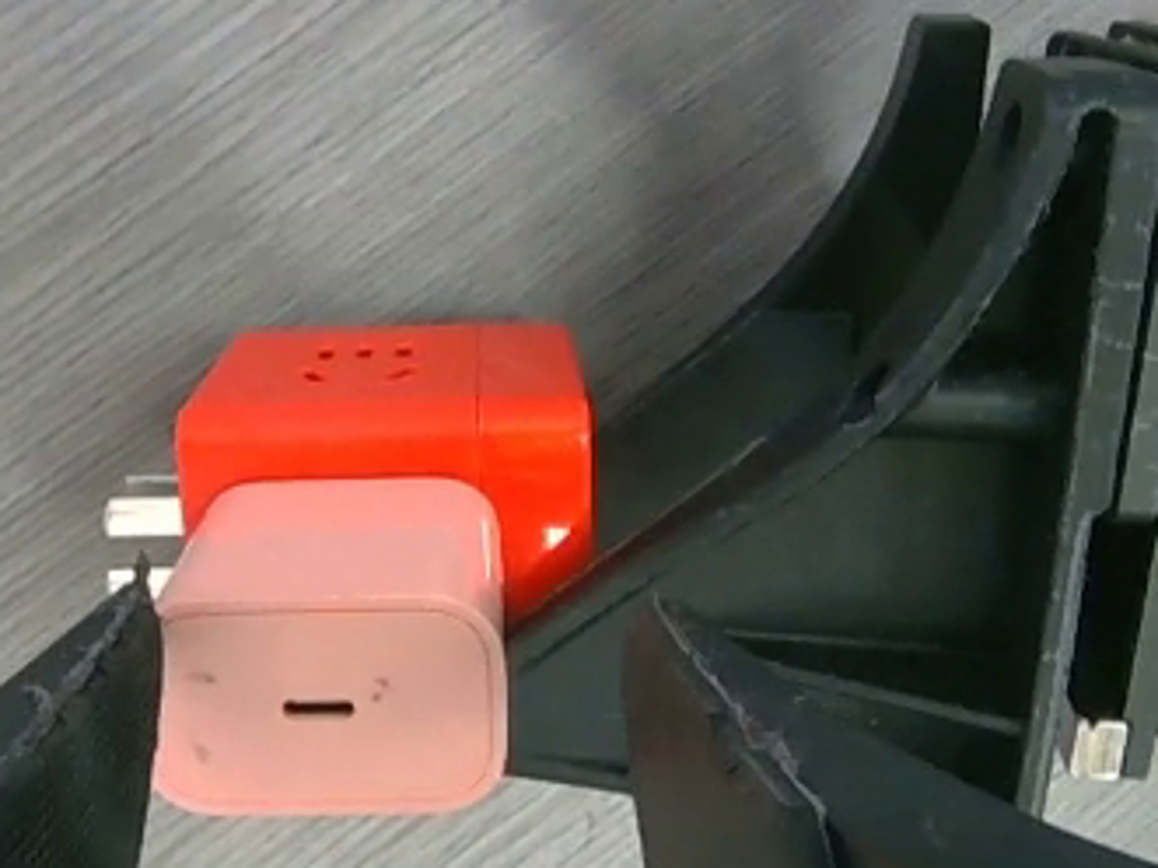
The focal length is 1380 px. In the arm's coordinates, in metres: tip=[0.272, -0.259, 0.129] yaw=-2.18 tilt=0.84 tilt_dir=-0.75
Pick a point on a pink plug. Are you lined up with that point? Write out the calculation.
Pink plug: at (334, 603)
Spot straight below the gripper: (397, 606)
Offset right in the picture: about -0.008 m
Offset up in the picture: about 0.001 m
Picture right, in the arm's axes = (cos(yaw), sin(yaw)) = (cos(-2.18), sin(-2.18)) = (-0.572, -0.820)
Picture up, in the arm's axes = (-sin(yaw), cos(yaw)) = (0.820, -0.572)
Move = offset right * picture right + offset up * picture up = -0.008 * (-0.572, -0.820) + 0.001 * (0.820, -0.572) = (0.005, 0.006) m
Goal = tip + move = (0.272, -0.259) + (0.005, 0.006) = (0.277, -0.253) m
Length of the move = sqrt(0.005^2 + 0.006^2) = 0.008 m
Lined up (within 0.02 m)? 0.008 < 0.02, so yes
